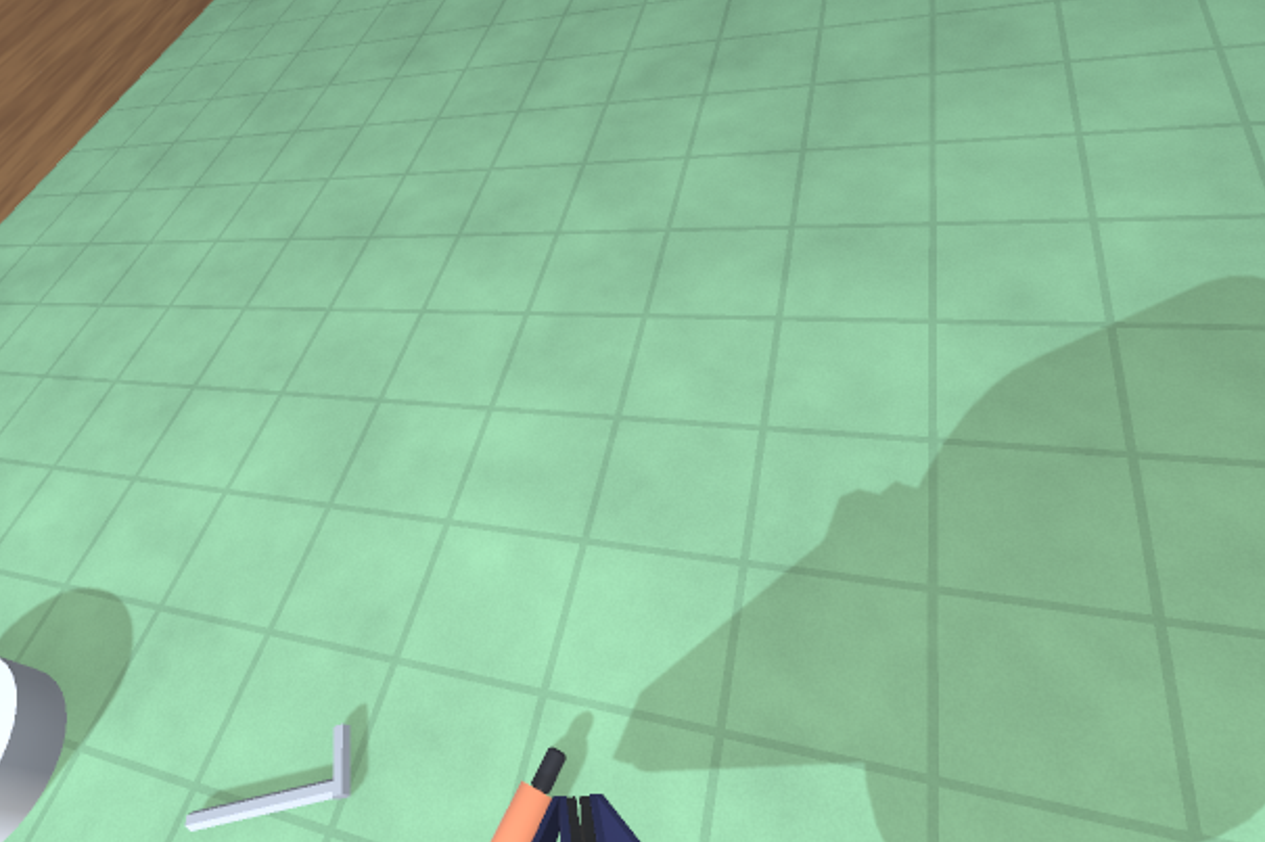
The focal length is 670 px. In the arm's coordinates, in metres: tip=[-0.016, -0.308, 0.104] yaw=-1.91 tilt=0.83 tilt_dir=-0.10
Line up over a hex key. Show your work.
Hex key: at (285, 797)
Spot straight below the gripper: (589, 819)
Error right in the picture ~ -0.086 m
Error up in the picture ~ 0.011 m
Picture right, in the arm's axes = (cos(yaw), sin(yaw)) = (cos(-1.91), sin(-1.91)) = (-0.333, -0.943)
Picture up, in the arm's axes = (-sin(yaw), cos(yaw)) = (0.943, -0.333)
Move = error right * picture right + error up * picture up = -0.086 * (-0.333, -0.943) + 0.011 * (0.943, -0.333) = (0.039, 0.077) m
New position = tip + move = (-0.016, -0.308) + (0.039, 0.077) = (0.023, -0.231) m
Distance to move = sqrt(0.039**2 + 0.077**2) = 0.086 m
Already lined up (within 0.02 m)? 0.086 >= 0.02, so no
